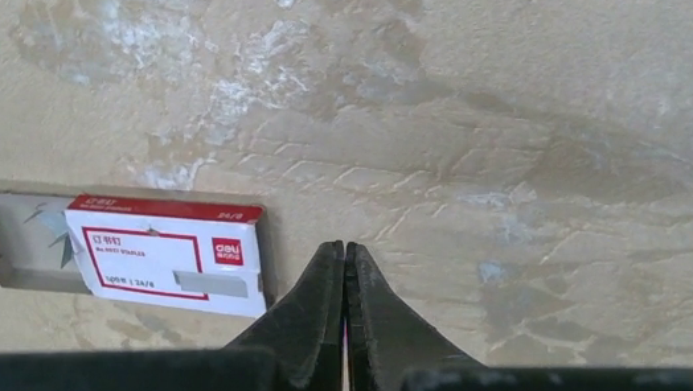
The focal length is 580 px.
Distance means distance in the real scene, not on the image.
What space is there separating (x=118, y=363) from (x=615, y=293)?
0.177 m

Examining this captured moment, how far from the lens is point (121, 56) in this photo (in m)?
0.173

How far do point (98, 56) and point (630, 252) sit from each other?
0.565 feet

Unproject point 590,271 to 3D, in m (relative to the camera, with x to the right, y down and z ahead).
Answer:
(0.076, 0.024, 0.178)

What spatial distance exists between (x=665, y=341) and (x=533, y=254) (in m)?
0.054

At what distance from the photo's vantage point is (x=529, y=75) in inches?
5.98

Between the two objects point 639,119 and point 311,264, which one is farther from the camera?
point 639,119

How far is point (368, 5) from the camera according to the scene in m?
0.151

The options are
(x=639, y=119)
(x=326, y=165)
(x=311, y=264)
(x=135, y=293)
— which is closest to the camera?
(x=311, y=264)

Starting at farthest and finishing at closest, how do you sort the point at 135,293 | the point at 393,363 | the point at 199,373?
the point at 135,293 > the point at 393,363 > the point at 199,373

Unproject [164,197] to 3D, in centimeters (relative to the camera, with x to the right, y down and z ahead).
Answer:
(-6.2, 0.1, 19.7)

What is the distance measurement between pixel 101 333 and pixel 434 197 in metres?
0.155

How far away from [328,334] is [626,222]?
0.386ft

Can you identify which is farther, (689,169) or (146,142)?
(146,142)

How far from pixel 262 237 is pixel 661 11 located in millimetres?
133

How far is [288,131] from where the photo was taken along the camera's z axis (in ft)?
0.573

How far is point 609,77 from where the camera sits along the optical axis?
14.8 centimetres

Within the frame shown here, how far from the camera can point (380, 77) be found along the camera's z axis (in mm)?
160

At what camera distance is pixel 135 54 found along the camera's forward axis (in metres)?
0.172

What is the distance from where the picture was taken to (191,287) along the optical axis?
0.654 ft

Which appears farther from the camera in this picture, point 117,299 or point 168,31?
point 117,299

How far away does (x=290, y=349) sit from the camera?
80 millimetres

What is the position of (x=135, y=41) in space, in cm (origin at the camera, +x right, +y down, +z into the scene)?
(-6.3, -4.6, 17.0)
